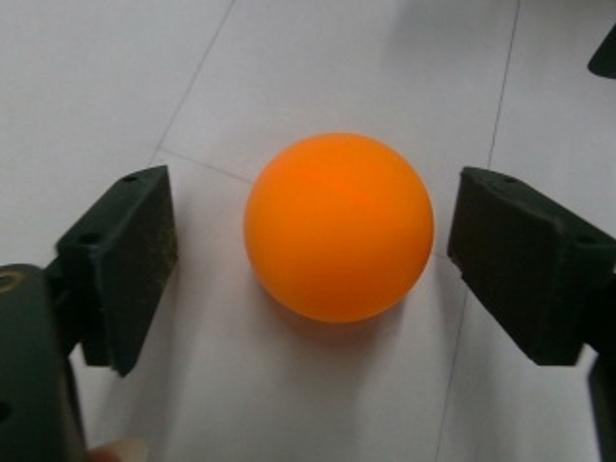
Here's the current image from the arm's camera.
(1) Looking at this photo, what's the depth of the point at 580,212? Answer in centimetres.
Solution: 13.4 centimetres.
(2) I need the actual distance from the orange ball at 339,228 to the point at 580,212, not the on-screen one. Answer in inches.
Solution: 3.9 inches.
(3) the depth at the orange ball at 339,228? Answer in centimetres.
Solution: 7.4 centimetres.
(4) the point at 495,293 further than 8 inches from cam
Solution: No.
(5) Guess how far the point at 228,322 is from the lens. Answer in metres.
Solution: 0.101 metres.
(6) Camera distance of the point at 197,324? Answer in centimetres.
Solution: 9.9 centimetres.
